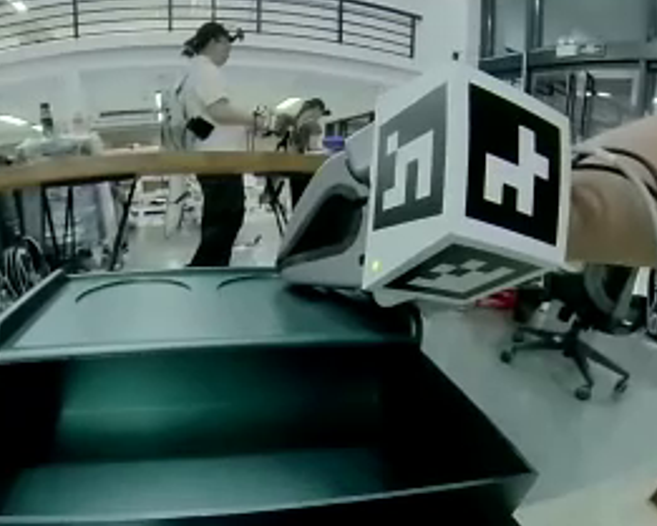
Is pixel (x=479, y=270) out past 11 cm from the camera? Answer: yes
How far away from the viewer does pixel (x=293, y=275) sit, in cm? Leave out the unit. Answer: 28.6
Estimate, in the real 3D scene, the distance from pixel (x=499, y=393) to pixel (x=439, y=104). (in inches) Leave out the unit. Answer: 65.7
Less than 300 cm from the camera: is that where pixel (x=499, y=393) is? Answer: yes
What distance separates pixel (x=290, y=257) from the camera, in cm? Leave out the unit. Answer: 29.5
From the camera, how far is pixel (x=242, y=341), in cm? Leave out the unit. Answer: 18.8
